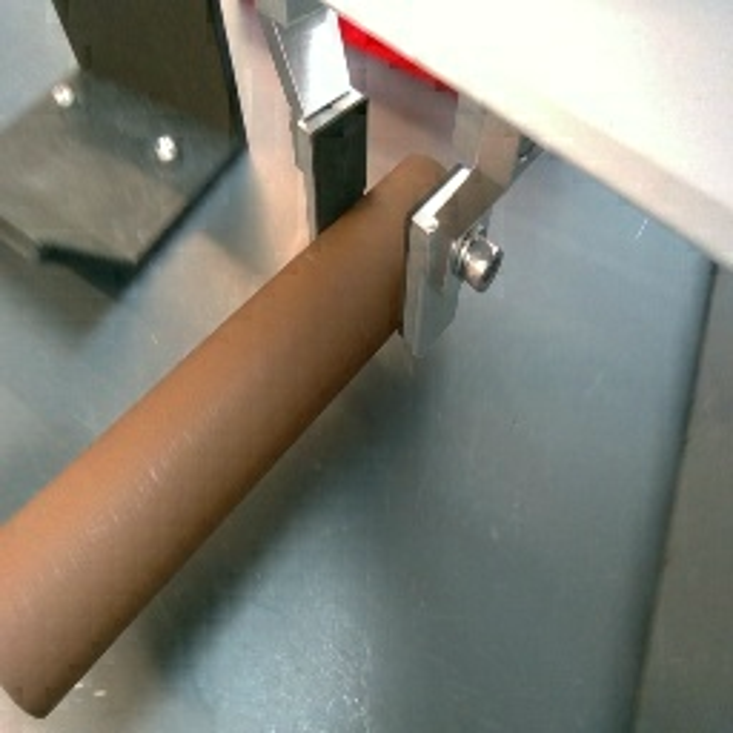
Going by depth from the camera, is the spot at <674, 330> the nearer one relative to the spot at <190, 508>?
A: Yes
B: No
B: No
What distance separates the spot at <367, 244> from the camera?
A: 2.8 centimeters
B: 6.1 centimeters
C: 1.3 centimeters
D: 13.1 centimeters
D: 13.1 centimeters
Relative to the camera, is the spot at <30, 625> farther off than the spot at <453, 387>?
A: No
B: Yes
A: No
